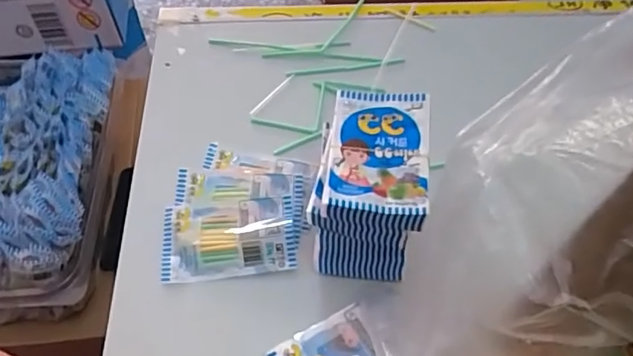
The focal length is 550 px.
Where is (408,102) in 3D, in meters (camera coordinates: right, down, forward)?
(0.068, -0.055, 0.403)

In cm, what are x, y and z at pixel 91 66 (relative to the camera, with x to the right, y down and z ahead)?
(-28.0, -13.9, 68.1)

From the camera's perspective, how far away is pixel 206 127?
1.670 feet

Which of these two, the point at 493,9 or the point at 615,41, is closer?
the point at 615,41

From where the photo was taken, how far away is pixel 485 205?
239mm

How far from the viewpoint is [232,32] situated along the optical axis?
59.8 centimetres

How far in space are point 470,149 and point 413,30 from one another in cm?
38.1

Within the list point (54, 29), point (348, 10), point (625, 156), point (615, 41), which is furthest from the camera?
point (54, 29)

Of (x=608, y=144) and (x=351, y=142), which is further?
(x=351, y=142)

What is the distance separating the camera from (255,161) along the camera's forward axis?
0.478 m

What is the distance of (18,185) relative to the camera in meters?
0.553

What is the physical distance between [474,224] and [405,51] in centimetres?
36.8

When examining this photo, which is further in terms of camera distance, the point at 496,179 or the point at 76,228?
the point at 76,228

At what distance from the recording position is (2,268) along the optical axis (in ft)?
1.784

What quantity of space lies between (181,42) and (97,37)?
0.281 meters

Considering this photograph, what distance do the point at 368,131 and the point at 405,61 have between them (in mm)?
207

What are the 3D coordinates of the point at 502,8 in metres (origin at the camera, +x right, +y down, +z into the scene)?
(0.211, -0.192, 0.620)

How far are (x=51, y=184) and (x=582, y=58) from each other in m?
0.503

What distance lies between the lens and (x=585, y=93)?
0.764ft

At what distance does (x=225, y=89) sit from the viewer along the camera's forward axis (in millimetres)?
539

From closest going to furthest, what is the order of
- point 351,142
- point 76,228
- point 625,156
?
point 625,156, point 351,142, point 76,228

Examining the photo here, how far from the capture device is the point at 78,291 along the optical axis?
55.3 centimetres

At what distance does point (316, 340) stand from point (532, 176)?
0.216 m
